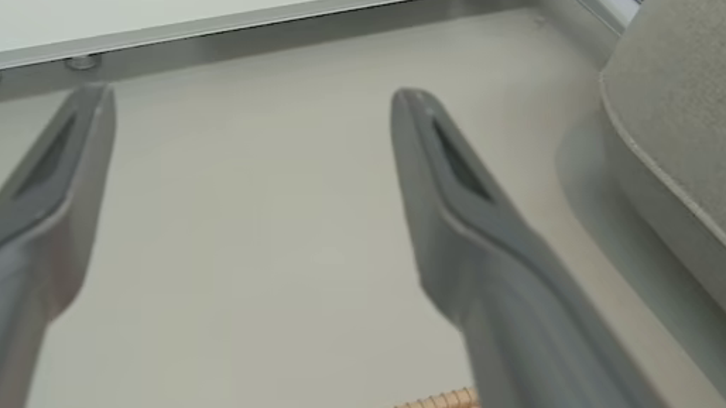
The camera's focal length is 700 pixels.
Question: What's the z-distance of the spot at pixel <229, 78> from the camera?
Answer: 28 inches

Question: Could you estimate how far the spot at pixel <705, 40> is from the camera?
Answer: 20 inches

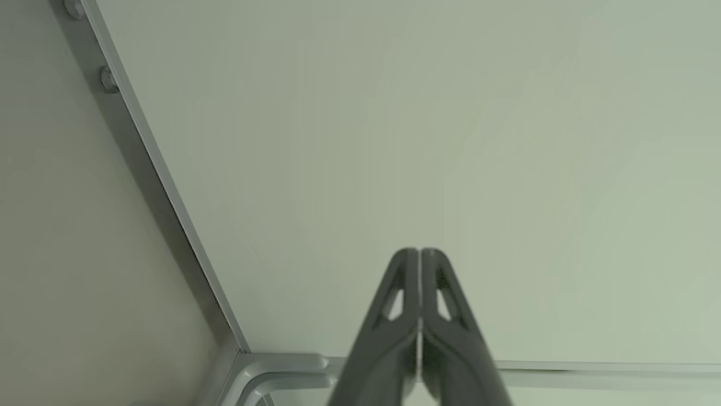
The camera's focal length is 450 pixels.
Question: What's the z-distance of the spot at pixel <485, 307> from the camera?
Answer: 28 inches

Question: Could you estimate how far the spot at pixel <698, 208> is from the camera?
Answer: 22 inches

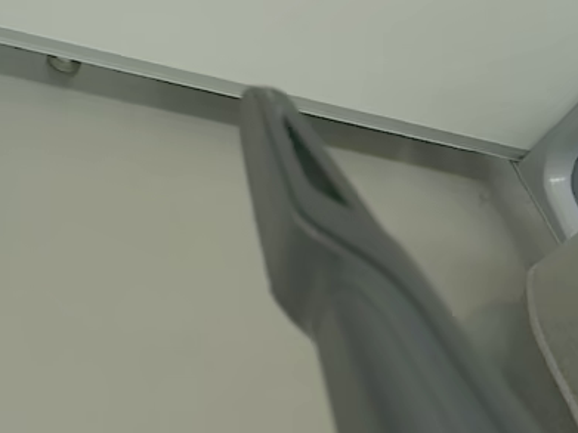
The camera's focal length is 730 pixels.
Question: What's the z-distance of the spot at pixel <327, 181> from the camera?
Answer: 4 inches

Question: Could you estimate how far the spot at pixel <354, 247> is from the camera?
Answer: 3 inches

